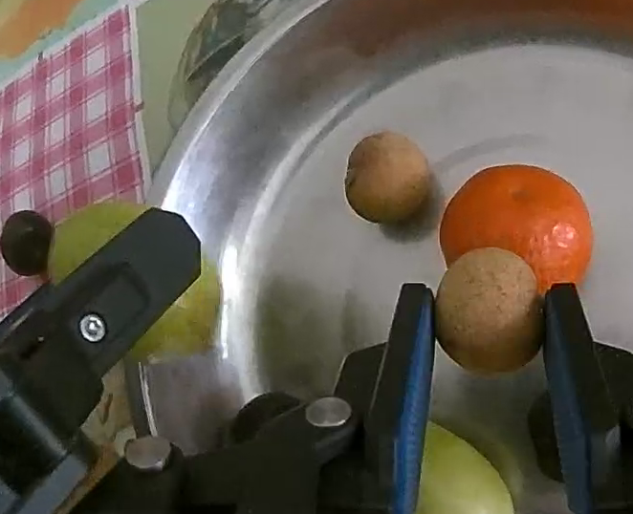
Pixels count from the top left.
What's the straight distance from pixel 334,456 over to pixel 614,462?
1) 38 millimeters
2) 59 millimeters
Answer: 1
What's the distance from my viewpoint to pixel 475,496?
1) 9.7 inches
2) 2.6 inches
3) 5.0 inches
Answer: 3
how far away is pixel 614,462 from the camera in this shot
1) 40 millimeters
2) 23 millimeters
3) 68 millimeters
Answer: 3
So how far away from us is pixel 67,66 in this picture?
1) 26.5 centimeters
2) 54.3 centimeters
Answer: 1
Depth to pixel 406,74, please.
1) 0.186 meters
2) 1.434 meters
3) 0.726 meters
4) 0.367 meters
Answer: 1
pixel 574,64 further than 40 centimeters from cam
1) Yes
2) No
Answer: 2
